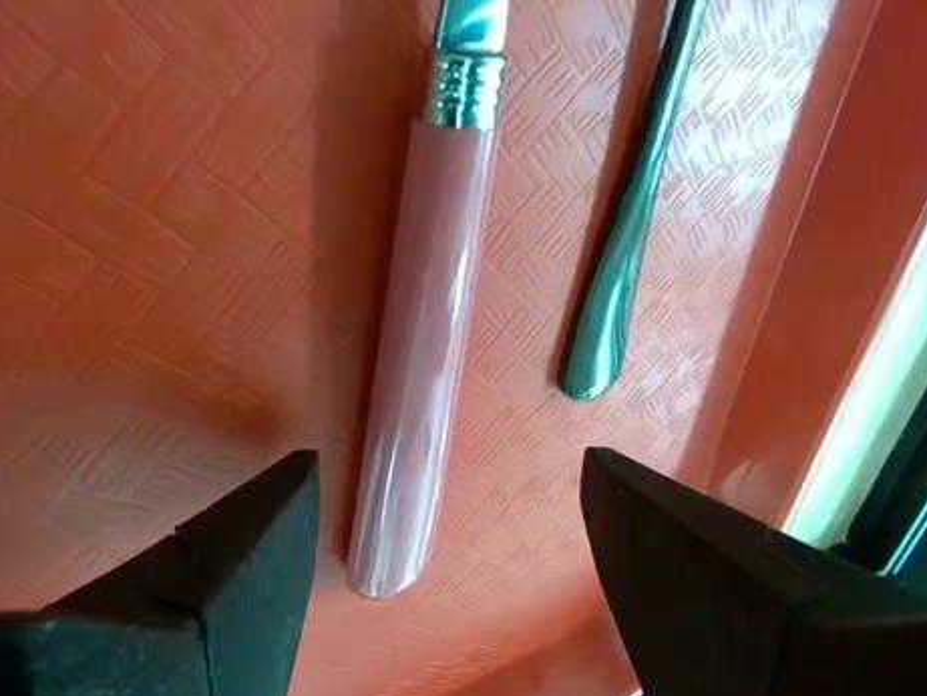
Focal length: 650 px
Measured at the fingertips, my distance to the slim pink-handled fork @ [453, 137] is 5.4cm.
